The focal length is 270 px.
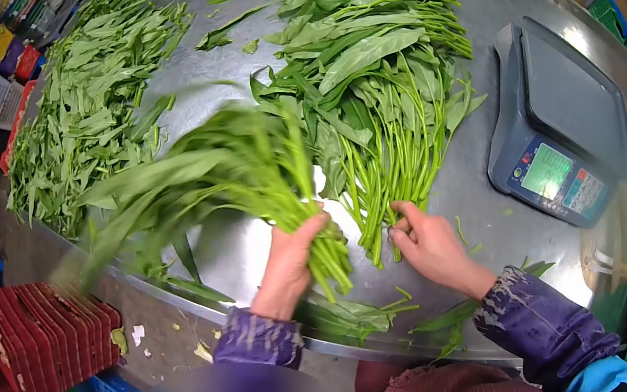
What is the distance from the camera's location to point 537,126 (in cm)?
30.7

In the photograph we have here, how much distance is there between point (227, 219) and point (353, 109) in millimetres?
267

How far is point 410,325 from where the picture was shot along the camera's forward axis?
0.39m

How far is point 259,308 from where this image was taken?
289 millimetres

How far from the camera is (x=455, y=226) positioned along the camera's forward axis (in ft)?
1.30

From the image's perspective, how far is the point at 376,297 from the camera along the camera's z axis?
0.40m

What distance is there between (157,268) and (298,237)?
0.984 ft

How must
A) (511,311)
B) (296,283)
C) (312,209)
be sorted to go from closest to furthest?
1. (511,311)
2. (296,283)
3. (312,209)

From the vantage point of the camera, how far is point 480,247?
15.20 inches

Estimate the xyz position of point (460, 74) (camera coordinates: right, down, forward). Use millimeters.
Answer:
(280, -241, 435)

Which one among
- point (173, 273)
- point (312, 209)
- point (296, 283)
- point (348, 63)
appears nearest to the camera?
point (296, 283)

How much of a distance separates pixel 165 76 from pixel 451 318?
28.77 inches

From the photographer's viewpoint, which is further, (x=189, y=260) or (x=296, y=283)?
(x=189, y=260)

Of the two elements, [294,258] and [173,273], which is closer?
[294,258]

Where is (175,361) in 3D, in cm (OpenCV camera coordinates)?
(-73.7, 84.4, 109.4)

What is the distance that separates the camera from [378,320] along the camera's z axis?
14.92 inches

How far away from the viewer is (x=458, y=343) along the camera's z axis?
359 millimetres

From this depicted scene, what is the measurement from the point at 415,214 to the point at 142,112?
1.825ft

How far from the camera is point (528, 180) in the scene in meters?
0.35

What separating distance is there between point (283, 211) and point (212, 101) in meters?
0.29

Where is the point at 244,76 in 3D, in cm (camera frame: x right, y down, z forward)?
(-13.1, -22.7, 46.7)

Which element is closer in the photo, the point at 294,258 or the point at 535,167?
the point at 294,258

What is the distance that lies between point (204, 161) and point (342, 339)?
33.4 centimetres
